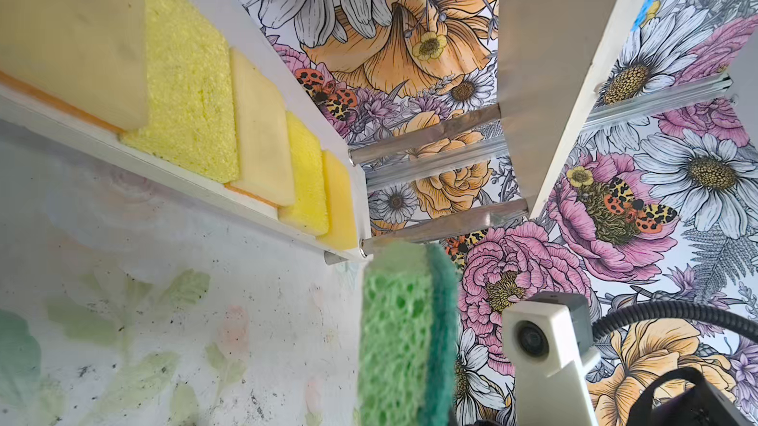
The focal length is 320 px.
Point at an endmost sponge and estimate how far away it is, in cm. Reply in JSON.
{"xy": [342, 238], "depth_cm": 41.1}
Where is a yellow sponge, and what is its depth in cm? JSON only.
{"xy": [306, 214], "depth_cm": 33.8}
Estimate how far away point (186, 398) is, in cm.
25.7
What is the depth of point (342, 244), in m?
0.417
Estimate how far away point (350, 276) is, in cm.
63.3
